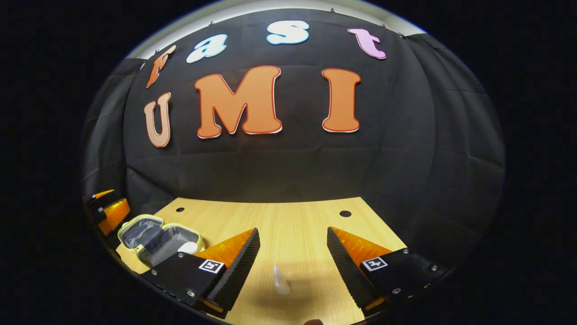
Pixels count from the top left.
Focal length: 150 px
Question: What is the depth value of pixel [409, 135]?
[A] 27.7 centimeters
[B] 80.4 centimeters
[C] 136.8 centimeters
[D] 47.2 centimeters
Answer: [D] 47.2 centimeters

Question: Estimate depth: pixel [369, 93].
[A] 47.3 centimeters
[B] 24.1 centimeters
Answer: [A] 47.3 centimeters

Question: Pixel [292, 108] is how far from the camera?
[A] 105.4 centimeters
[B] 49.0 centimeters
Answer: [B] 49.0 centimeters

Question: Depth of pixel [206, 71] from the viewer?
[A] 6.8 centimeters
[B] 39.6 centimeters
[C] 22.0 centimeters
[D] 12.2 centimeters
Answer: [B] 39.6 centimeters

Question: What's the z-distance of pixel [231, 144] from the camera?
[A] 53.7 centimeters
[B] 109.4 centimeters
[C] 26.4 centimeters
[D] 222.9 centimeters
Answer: [A] 53.7 centimeters

